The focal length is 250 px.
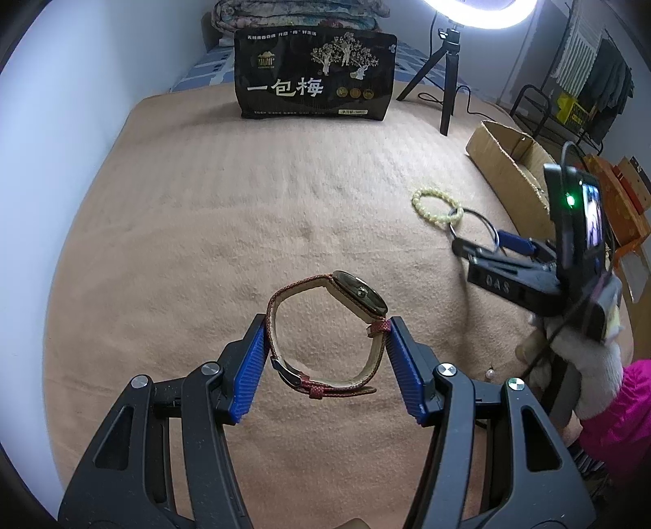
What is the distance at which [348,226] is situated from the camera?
9.42 inches

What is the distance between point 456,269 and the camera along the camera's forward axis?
0.732 ft

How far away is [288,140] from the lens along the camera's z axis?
0.305 meters

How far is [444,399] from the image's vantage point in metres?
0.063

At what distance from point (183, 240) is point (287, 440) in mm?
197

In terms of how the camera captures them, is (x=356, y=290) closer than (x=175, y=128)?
Yes

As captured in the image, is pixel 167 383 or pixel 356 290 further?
pixel 356 290

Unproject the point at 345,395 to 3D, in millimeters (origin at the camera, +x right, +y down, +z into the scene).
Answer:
(8, 60, 97)

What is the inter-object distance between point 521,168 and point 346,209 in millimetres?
372

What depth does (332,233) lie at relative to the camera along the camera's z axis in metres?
0.232

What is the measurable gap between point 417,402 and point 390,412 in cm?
11.7

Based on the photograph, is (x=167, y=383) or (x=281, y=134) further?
(x=281, y=134)

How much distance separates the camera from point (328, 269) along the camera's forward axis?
0.701 feet

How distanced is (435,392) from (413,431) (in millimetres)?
127

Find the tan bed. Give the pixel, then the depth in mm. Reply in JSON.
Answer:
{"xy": [203, 227], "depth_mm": 224}

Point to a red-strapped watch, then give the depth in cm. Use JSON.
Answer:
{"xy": [334, 321], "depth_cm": 19.2}

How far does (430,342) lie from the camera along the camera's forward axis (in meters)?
0.188

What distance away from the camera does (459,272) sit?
22.2 centimetres

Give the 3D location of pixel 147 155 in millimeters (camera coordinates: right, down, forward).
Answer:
(-266, -150, 279)
